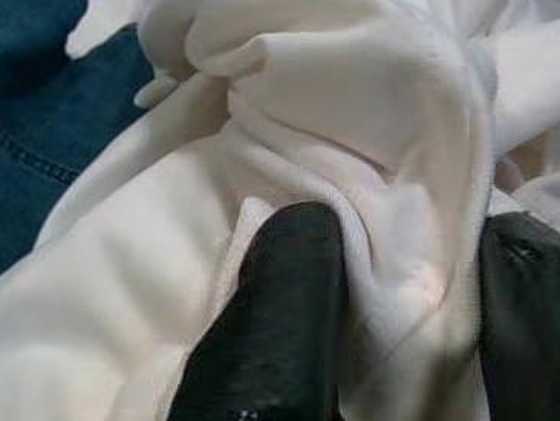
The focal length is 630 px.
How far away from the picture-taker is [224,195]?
12.9 centimetres

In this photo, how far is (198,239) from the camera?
0.125 m

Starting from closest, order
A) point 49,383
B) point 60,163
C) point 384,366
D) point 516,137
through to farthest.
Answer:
1. point 384,366
2. point 49,383
3. point 516,137
4. point 60,163

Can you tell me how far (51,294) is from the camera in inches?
4.86

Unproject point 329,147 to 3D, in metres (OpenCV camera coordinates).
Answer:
(0.009, -0.011, 0.109)

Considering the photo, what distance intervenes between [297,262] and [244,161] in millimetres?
49

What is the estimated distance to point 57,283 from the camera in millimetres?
124

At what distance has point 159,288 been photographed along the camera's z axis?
11.9 centimetres

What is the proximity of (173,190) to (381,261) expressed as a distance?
60mm

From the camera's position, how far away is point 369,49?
98 mm

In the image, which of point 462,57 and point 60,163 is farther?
point 60,163

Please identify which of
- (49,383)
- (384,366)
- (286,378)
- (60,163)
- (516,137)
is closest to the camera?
(286,378)

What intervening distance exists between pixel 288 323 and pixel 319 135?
52 millimetres

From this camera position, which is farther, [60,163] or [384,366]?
[60,163]

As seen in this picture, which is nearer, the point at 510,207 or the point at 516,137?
the point at 510,207

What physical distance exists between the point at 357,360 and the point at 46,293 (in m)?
0.067

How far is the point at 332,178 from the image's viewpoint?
0.341 ft

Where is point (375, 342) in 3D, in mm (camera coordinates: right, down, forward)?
(13, 18, 83)

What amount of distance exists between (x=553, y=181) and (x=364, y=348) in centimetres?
11.9

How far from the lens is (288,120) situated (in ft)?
0.377

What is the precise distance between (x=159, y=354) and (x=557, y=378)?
2.72 inches

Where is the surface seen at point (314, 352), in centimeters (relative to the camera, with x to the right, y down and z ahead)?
(0.4, 1.5, 6.4)

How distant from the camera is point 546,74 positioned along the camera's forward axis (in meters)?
0.163
